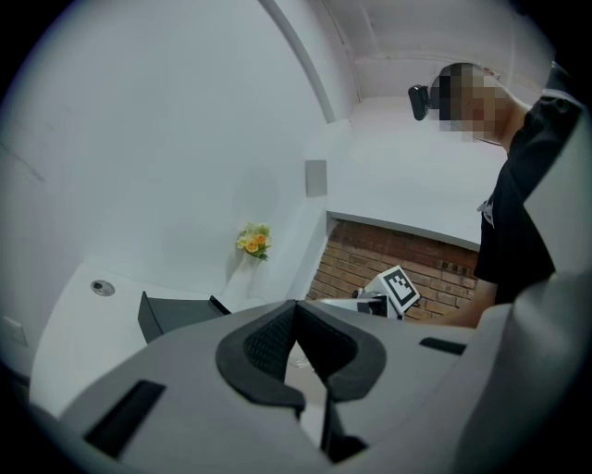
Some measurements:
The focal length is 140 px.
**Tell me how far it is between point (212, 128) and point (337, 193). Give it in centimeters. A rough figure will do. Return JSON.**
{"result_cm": 74}

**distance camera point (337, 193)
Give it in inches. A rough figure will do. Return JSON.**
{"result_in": 33}

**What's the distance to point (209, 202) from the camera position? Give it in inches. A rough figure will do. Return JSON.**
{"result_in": 17}

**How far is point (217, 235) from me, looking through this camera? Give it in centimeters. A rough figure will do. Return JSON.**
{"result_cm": 49}

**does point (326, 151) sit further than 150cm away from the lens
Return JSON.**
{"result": false}

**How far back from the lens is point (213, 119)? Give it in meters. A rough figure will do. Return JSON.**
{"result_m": 0.35}

